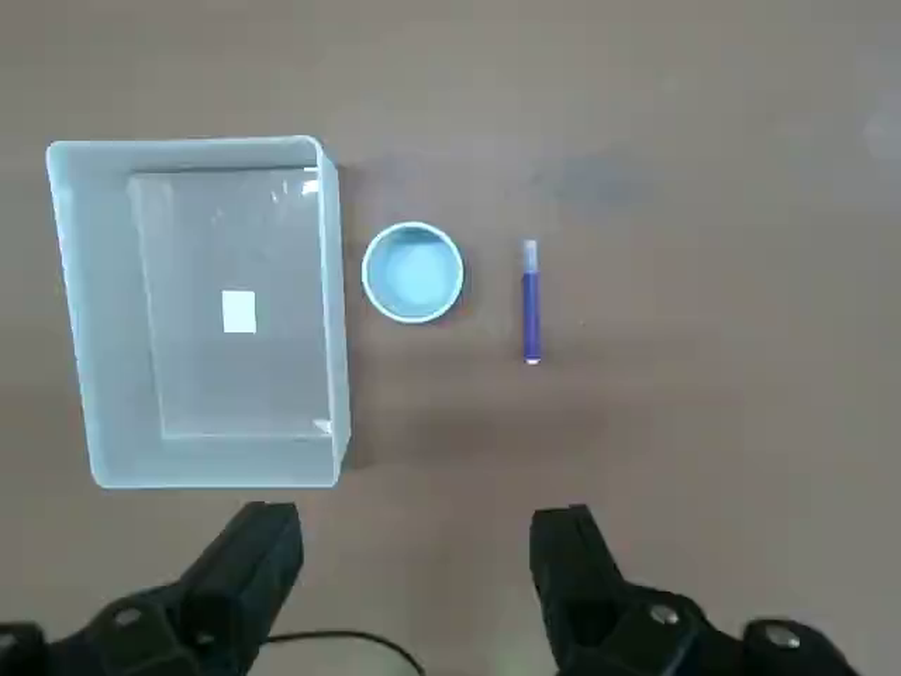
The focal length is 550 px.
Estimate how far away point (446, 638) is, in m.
0.657
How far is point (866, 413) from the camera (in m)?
0.600
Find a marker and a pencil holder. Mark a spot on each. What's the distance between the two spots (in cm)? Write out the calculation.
Marker: at (531, 311), depth: about 57.5 cm
Pencil holder: at (414, 273), depth: about 58.0 cm
Difference across the image: about 13.0 cm
Depth difference = 58.0 - 57.5 = 0.5 cm
Distance = sqrt(difference across the image^2 + depth difference^2) = sqrt(13.0^2 + 0.5^2) = 13.0 cm
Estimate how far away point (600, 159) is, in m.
0.558
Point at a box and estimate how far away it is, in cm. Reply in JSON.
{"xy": [76, 311], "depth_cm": 49.4}
